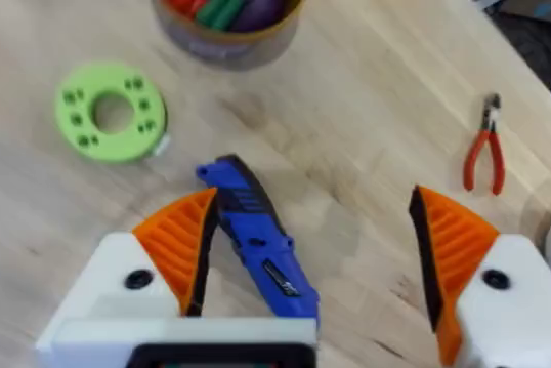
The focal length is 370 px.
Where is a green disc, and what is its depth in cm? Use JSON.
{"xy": [111, 111], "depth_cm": 35.4}
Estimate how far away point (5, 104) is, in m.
0.33
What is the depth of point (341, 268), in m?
0.44
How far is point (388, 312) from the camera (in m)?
0.46
